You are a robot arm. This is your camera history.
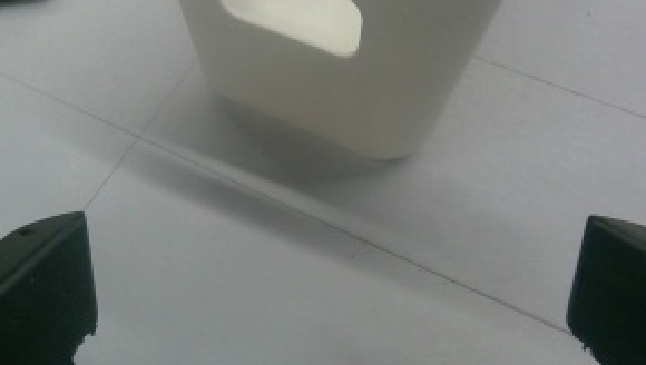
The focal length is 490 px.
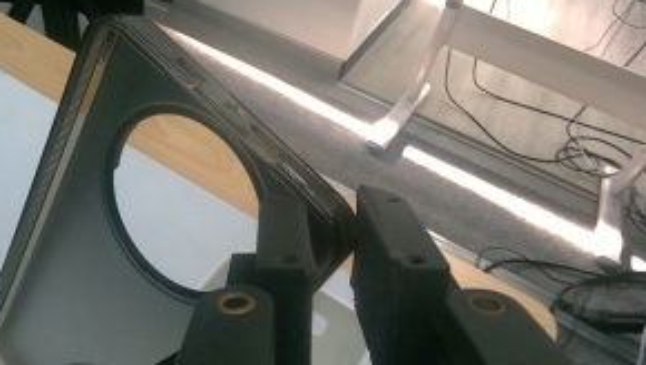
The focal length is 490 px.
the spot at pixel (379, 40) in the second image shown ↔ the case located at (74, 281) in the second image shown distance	212 centimetres
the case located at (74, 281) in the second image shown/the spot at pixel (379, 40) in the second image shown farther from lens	the spot at pixel (379, 40) in the second image shown
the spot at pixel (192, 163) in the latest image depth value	49 centimetres
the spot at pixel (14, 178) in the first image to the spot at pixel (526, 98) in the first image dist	20 centimetres
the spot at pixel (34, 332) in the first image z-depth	6 centimetres
